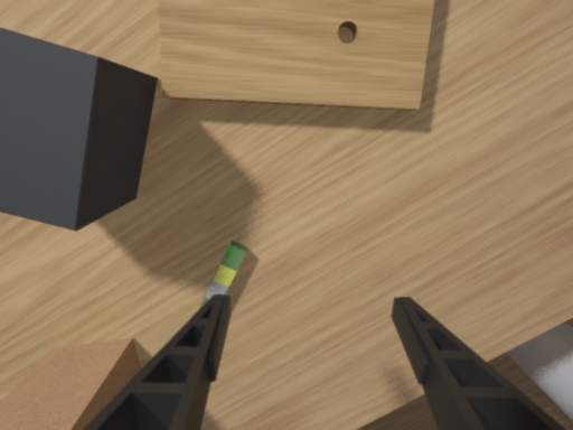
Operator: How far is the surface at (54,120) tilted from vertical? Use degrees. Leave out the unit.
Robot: 90
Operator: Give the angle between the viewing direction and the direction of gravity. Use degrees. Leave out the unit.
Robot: 15
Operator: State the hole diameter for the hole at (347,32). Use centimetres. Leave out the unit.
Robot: 1.2
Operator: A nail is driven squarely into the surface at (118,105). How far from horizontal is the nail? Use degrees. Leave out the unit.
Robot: 0
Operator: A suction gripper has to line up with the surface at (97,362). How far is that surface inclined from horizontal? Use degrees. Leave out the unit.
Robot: 90
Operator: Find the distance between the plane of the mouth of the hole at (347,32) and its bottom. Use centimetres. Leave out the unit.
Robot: 1.3
